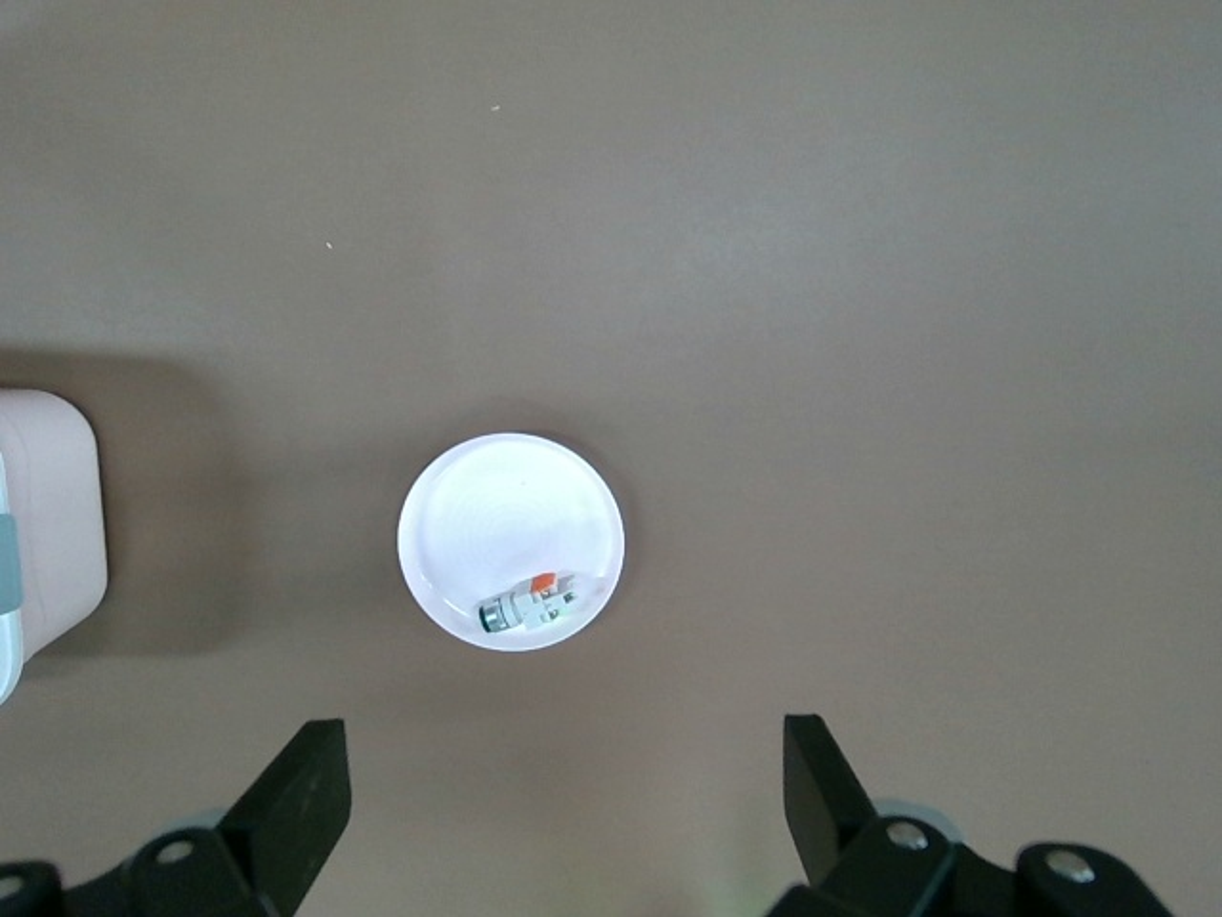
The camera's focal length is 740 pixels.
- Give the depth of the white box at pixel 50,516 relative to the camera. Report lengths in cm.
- 52.8 cm
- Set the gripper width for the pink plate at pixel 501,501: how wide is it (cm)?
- 18.6 cm
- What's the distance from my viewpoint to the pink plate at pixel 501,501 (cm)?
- 61.2 cm
